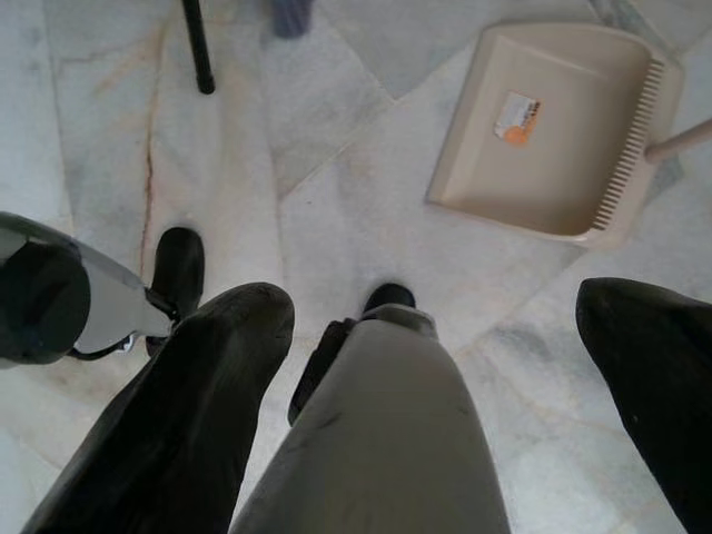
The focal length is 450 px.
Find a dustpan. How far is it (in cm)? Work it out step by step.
Pixel: (552, 134)
Edge pixels: (460, 94), (661, 161)
Size in pixels = √((661 − 460)² + (161 − 94)²) = 212 px
Real size ≈ 25.4 cm
Distance = focal length × real size / size in pixels = 450 × 25.4 / 212 = 53.9 cm
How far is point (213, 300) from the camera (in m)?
0.09
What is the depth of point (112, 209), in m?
0.65
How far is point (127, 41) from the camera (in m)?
0.64
